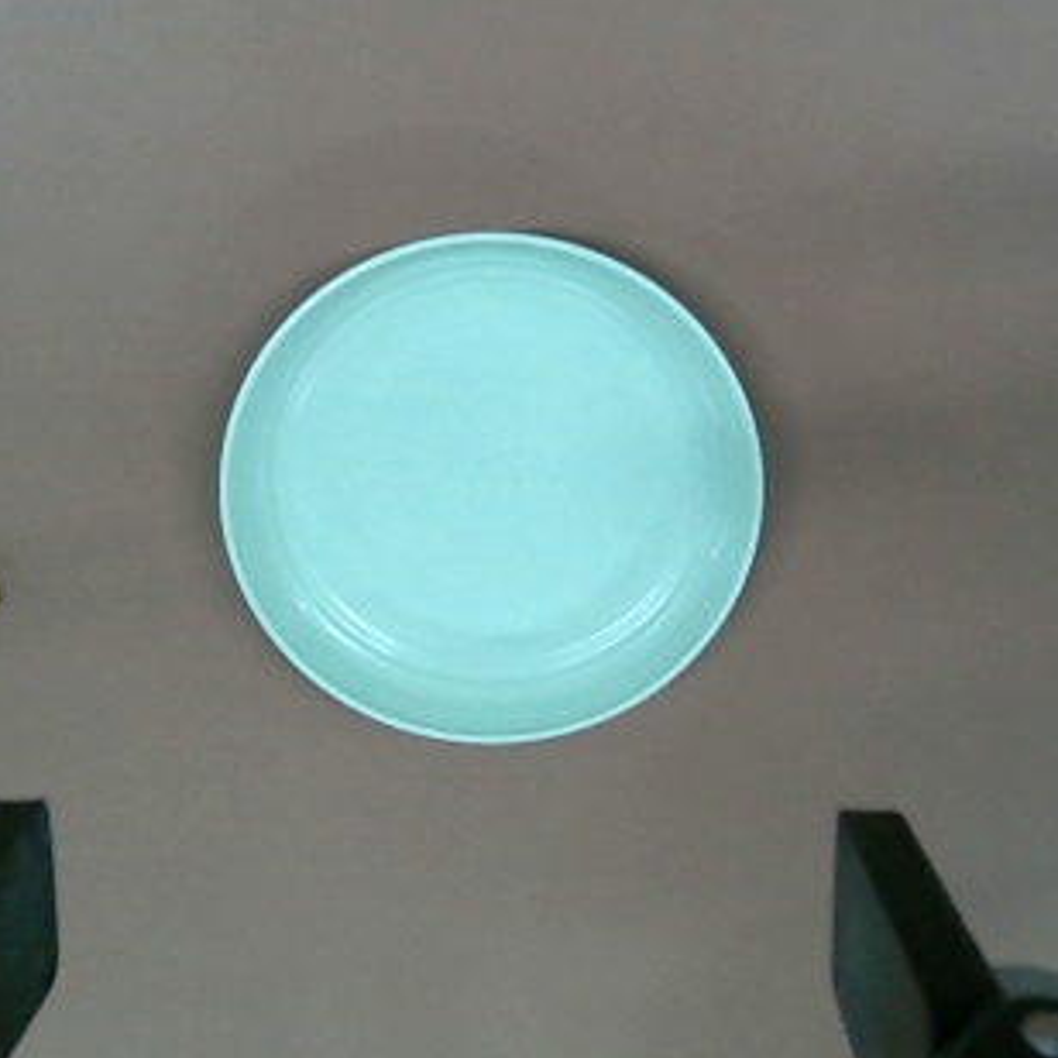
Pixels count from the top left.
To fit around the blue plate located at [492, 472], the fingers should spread 19.7 cm.
